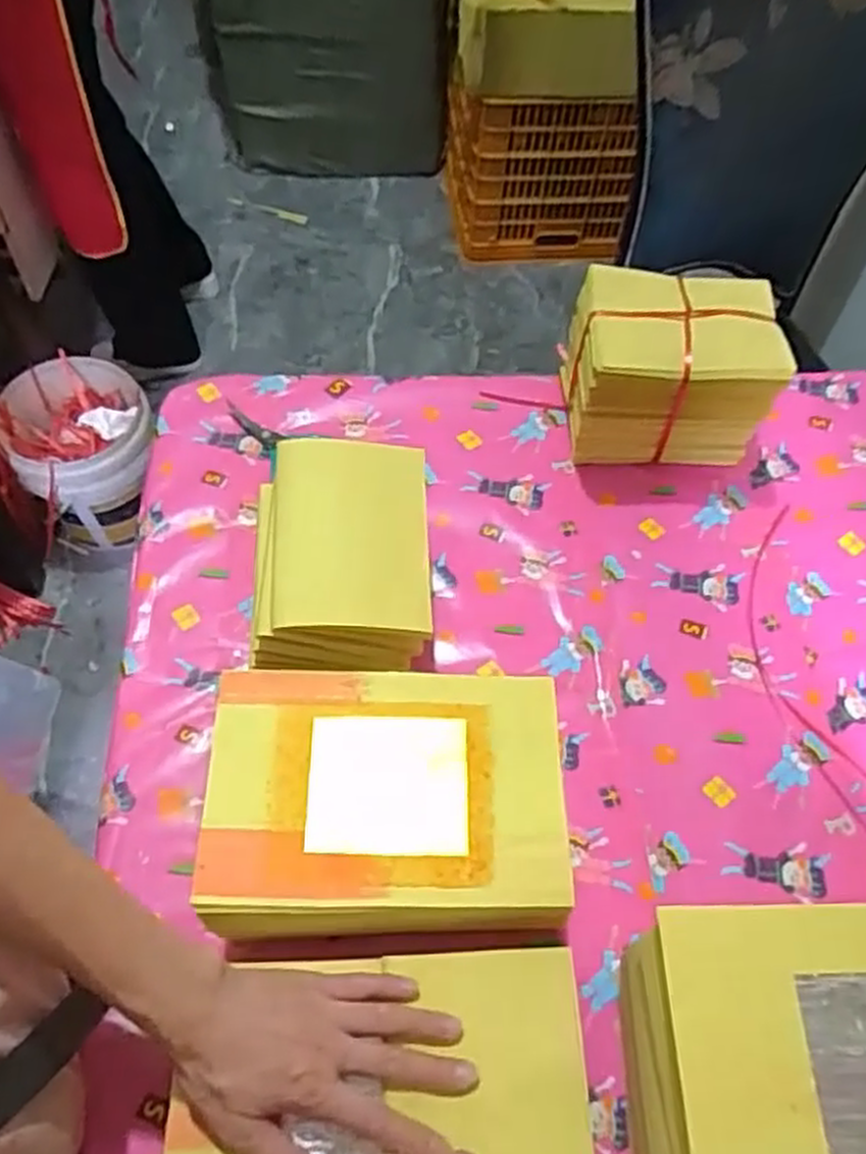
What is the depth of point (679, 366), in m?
0.688
